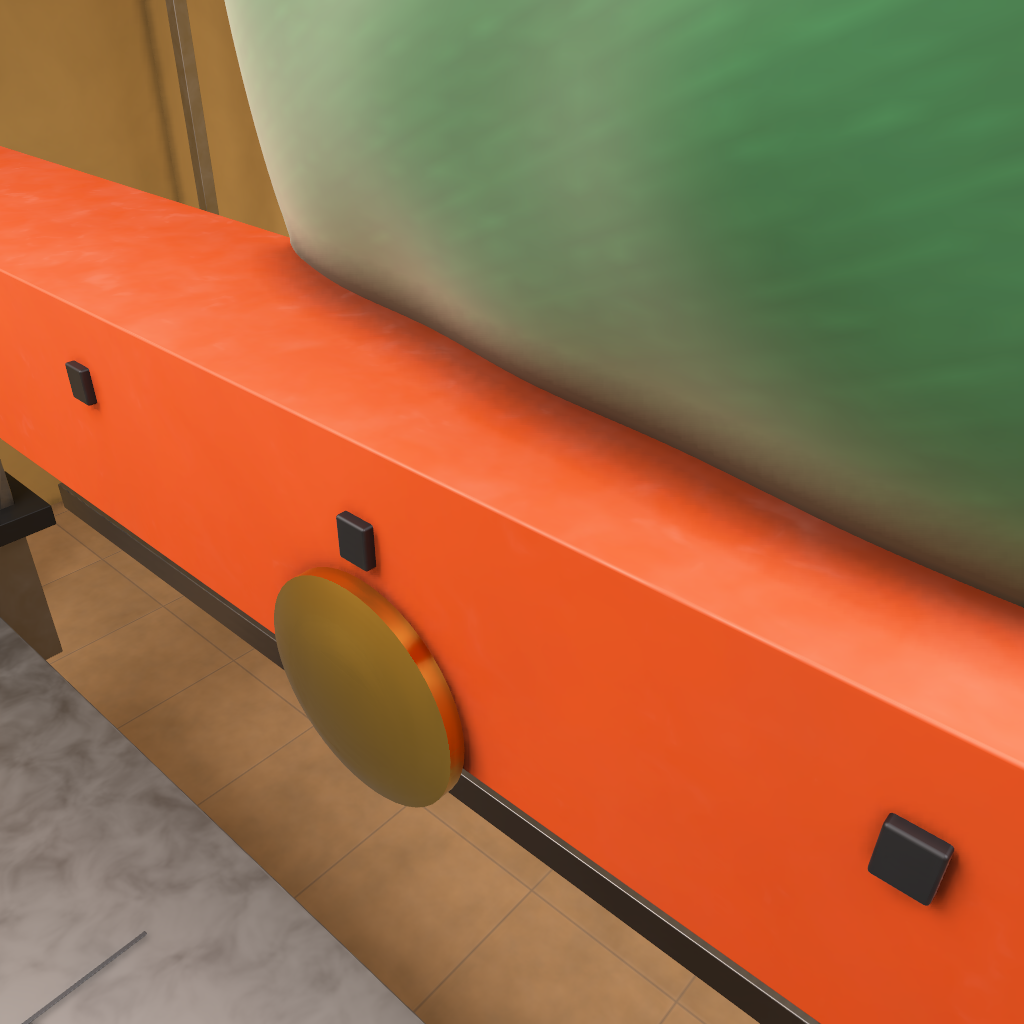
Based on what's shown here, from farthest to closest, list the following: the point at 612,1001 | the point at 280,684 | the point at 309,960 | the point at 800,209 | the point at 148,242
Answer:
the point at 280,684 → the point at 612,1001 → the point at 309,960 → the point at 148,242 → the point at 800,209

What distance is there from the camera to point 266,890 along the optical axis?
3.288 ft

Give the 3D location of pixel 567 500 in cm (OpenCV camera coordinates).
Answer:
(2.7, -0.6, 44.7)

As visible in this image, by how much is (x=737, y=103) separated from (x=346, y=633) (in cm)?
35.9

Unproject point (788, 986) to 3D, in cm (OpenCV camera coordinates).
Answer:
(13.2, 22.7, 43.5)

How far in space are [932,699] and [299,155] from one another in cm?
50.4

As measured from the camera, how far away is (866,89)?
0.964ft

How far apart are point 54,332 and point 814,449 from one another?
595mm

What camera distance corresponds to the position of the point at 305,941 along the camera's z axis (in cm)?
95.2

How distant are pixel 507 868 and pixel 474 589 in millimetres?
1549

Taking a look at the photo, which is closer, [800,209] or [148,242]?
[800,209]

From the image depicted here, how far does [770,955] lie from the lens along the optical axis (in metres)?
0.434

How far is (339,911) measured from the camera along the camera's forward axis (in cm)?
177.3

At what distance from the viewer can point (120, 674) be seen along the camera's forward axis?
2.327 m

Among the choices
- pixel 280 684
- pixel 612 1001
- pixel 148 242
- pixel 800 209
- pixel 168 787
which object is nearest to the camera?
pixel 800 209

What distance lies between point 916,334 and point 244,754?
2.042 metres

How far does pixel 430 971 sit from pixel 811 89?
67.26 inches

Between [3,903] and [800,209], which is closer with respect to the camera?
[800,209]

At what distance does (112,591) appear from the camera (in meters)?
2.618

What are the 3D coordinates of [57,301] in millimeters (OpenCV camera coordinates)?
(-342, -158, 683)

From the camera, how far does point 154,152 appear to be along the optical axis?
111.67 inches

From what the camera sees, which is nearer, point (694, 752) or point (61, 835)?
point (694, 752)

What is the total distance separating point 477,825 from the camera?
1.950 m
